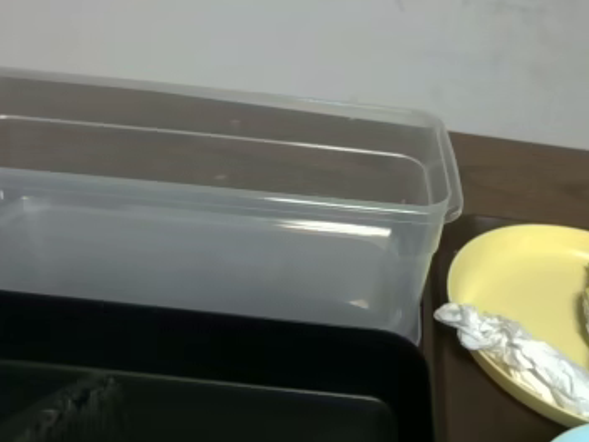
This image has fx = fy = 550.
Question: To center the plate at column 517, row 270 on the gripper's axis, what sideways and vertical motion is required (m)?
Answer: 0.102 m to the right and 0.141 m down.

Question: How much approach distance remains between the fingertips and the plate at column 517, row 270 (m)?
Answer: 0.262 m.

